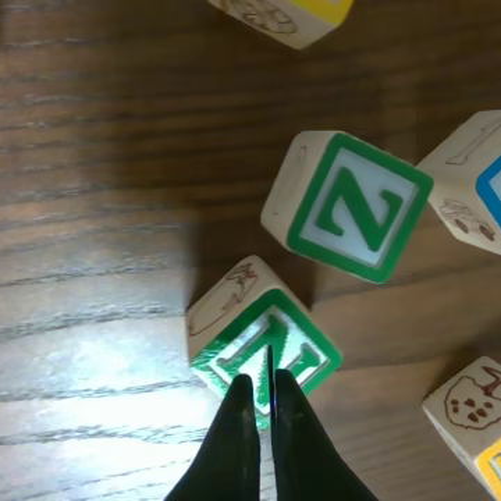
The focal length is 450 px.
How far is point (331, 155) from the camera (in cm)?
10.4
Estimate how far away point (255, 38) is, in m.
0.12
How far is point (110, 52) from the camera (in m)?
0.12
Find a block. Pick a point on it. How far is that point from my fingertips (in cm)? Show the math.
Where the fingertips would meet: pixel (250, 414), depth ≈ 9.5 cm
Block: pixel (347, 196), depth ≈ 10.7 cm
Ahead = object depth - fingertip depth = 10.7 - 9.5 = 1.2 cm
Right of the fingertips ≈ 2.3 cm
Down from the fingertips ≈ -4.7 cm
Straight-line distance = √(ahead² + right² + down²) = √(1.2² + 2.3² + (-4.7)²) = 5.4 cm
